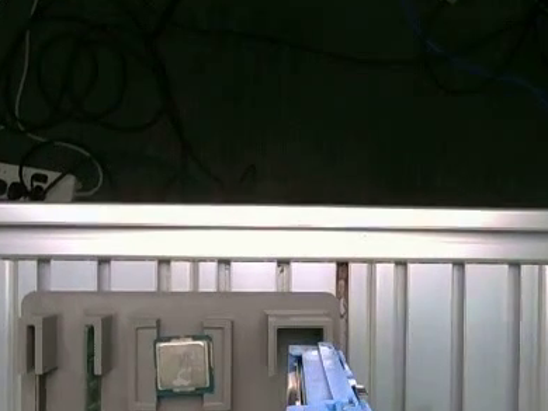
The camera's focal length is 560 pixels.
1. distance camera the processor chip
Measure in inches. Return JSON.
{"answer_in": 14}
